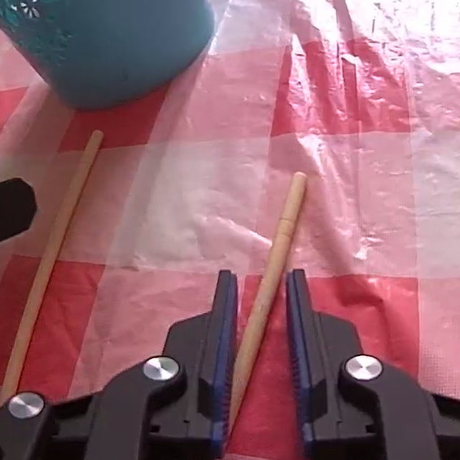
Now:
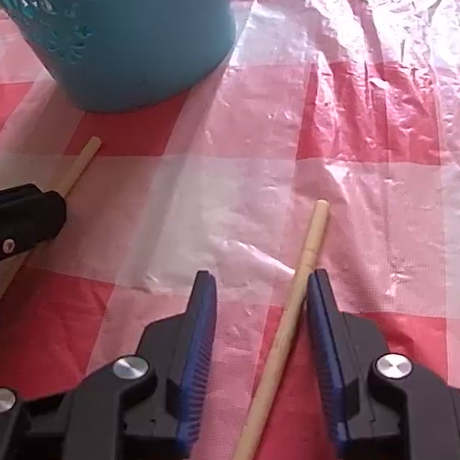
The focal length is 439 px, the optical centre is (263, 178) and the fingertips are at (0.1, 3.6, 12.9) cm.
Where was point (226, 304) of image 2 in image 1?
[206, 276]
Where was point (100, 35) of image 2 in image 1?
[79, 37]
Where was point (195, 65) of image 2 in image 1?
[174, 58]
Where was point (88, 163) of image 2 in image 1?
[94, 159]
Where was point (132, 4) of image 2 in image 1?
[108, 5]
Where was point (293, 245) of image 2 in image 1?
[269, 216]
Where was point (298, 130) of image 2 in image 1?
[273, 109]
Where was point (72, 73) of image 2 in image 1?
[59, 75]
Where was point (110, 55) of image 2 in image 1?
[91, 54]
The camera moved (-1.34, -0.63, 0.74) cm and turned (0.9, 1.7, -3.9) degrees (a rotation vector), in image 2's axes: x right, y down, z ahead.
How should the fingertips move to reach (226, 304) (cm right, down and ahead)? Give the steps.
In image 1: (206, 276)
Lens distortion: small
With the camera's turn undone = (206, 276) rotated by (-0.9, -1.7, 3.9) degrees = (186, 279)
Parallax in x = 186 - 226 = -40 px
Pixels from centre = 186 - 263 = -77 px
Depth = (focal length · move right - pixels from centre · move ahead) / parallax = (439 · (-1.34) - (-77) · 0.74) / (-40) = (-588.26 - (-56.98)) / (-40) = -531.28 / (-40) = 13.3 cm
Right of the camera = (x - centre x) · depth / focal length = (226 - 263) · 13.3 / 439 = -1.1 cm
Down from the camera = (y - centre y) · depth / focal length = (304 - 178) · 13.3 / 439 = 3.8 cm
Offset = (right, down, depth) - fingertips = (-1.1, 3.8, 13.3) - (0.1, 3.6, 12.9) = (-1.2, 0.2, 0.4) cm
Between the fingers? yes
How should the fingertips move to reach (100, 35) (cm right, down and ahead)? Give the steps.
In image 1: (79, 37)
Lens distortion: too large to triangulate
Estimated depth ≈ 16.1 cm
Right of the camera ≈ -6.6 cm
Down from the camera ≈ -5.7 cm
Offset = (right, down, depth) - fingertips = (-6.6, -5.7, 16.1) - (0.1, 3.6, 12.9) = (-6.7, -9.3, 3.2) cm
Between the fingers? no
